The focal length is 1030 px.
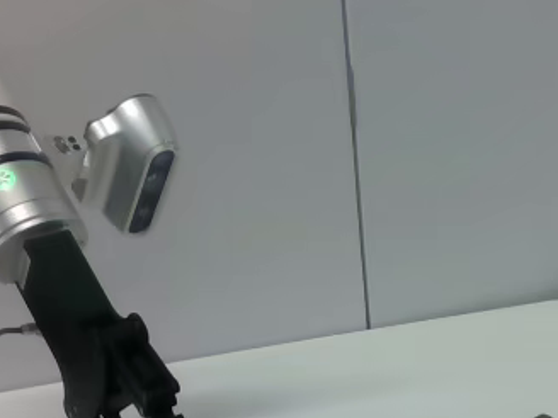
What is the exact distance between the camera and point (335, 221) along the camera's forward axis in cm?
88.8

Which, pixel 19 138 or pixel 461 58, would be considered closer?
pixel 19 138

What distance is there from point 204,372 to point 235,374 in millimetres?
28

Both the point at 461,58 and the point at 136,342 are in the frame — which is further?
the point at 461,58

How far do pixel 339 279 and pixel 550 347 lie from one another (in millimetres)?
195

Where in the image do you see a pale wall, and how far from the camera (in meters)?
(531,96), 0.919 meters

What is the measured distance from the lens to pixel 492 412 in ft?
2.212

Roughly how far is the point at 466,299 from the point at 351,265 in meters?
0.118

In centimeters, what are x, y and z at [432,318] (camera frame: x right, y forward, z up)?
(13.8, 91.6, -9.9)

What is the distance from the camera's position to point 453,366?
77.6 cm

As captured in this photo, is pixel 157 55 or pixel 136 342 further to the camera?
pixel 157 55

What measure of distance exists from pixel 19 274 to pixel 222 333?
0.310m

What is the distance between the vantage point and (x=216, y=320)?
874 mm

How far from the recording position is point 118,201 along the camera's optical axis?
0.653 metres

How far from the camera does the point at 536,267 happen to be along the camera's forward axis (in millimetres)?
944

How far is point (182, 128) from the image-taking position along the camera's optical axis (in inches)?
33.38

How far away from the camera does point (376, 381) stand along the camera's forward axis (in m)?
0.759

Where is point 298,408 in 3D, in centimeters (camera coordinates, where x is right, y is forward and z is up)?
(1.3, 71.9, -14.1)
